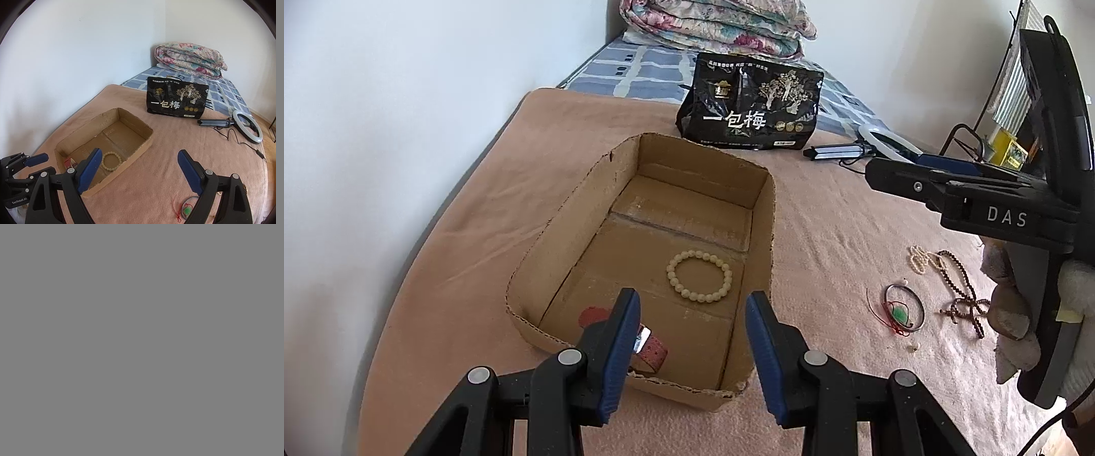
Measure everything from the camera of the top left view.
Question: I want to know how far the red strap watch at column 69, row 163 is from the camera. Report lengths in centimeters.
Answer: 19.8cm.

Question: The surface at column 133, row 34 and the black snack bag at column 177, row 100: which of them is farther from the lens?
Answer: The surface at column 133, row 34.

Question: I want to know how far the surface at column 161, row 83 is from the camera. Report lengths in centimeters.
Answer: 37.0cm.

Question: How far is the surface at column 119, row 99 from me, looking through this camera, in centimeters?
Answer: 52.4cm.

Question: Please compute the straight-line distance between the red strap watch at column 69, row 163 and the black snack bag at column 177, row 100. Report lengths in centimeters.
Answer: 40.9cm.

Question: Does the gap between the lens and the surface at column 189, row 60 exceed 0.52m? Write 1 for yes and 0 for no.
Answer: 1

